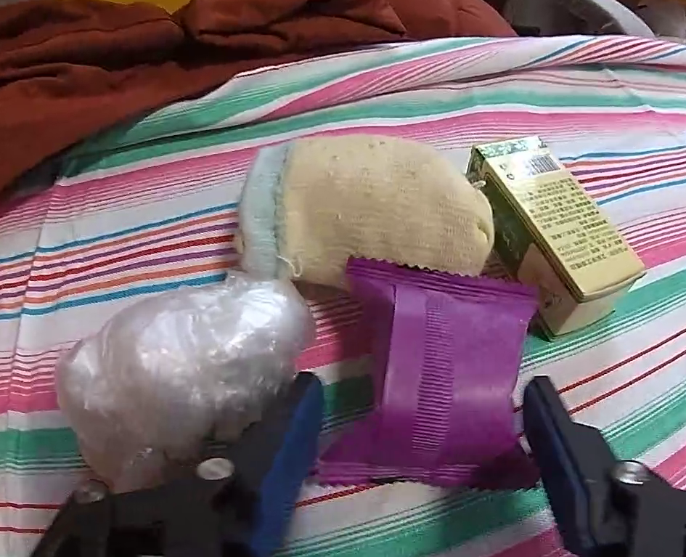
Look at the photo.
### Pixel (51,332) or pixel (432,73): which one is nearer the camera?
Pixel (51,332)

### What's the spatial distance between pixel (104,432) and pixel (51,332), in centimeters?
6.7 centimeters

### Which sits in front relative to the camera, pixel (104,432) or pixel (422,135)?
Pixel (104,432)

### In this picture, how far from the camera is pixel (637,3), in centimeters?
53.8 centimeters

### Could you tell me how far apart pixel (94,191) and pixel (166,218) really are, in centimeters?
4.7 centimeters

